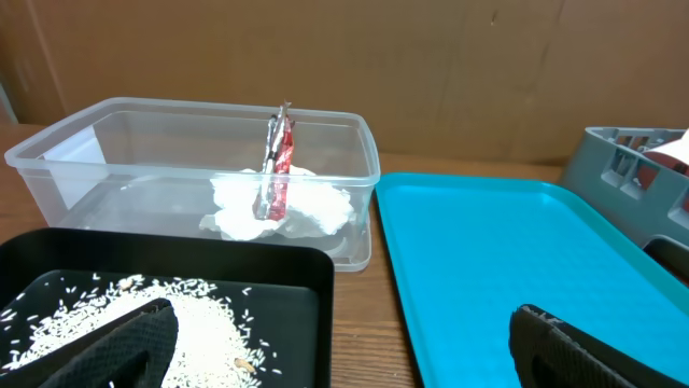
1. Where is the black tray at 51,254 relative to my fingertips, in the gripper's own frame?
Left: 10.2 inches, down: 4.3 inches, forward: 7.1 inches
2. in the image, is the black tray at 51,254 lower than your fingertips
No
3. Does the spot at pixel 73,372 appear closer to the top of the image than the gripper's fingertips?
No
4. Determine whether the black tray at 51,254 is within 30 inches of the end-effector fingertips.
Yes
